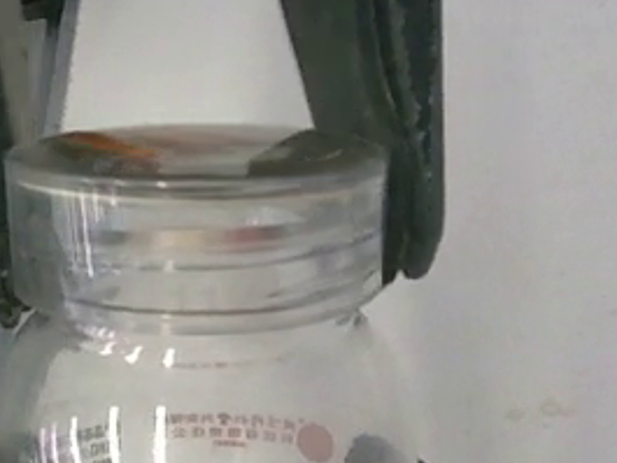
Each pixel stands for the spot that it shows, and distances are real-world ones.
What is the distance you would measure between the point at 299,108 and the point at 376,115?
0.296m

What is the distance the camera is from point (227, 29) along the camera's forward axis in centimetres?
43.2

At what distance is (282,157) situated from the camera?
0.088 meters

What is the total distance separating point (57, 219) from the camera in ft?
0.270

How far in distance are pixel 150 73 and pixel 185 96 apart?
2.5cm

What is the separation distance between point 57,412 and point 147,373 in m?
0.011

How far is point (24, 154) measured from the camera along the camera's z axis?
9.0cm

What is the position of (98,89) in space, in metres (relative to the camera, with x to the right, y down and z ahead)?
(-0.099, -0.066, 0.428)

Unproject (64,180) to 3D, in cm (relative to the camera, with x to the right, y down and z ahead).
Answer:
(-2.2, -0.5, 8.2)

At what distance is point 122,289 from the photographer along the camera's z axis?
0.081 meters

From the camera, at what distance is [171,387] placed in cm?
8.1

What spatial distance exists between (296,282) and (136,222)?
0.016 metres

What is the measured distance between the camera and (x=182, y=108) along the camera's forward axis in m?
0.412

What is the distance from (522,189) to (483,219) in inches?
0.76

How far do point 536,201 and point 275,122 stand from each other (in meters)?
0.114

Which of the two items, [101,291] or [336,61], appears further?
[336,61]

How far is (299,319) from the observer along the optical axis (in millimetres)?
84

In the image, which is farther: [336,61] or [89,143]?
[336,61]

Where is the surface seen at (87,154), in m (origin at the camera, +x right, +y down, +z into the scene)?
(-0.022, -0.008, 0.089)

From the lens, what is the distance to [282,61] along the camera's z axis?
0.415 m
